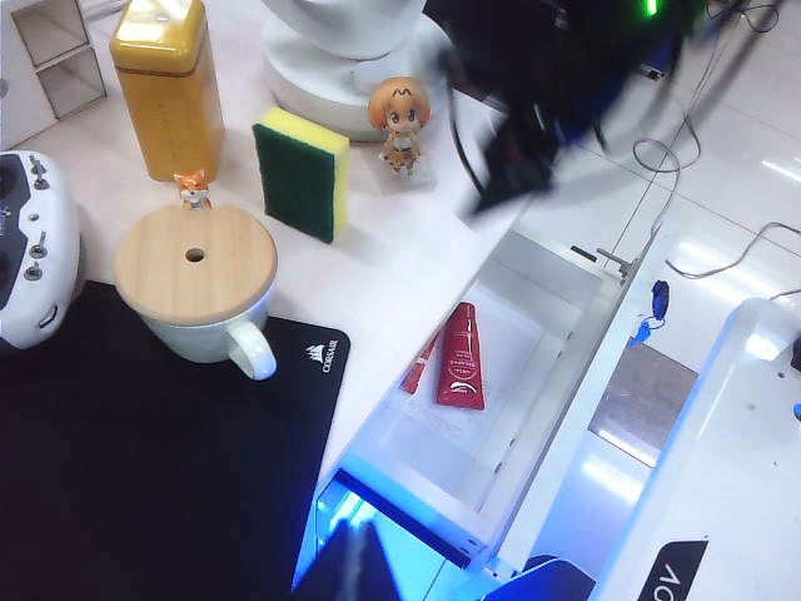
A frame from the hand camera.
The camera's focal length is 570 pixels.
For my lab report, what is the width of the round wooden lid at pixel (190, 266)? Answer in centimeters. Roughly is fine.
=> 10 centimeters
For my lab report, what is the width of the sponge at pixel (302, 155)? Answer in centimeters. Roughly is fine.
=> 7 centimeters
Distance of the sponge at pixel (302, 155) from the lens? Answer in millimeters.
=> 450 millimeters
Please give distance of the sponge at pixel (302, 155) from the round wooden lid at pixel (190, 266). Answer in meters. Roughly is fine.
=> 0.13 meters
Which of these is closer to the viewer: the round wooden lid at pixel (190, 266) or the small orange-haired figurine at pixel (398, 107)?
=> the round wooden lid
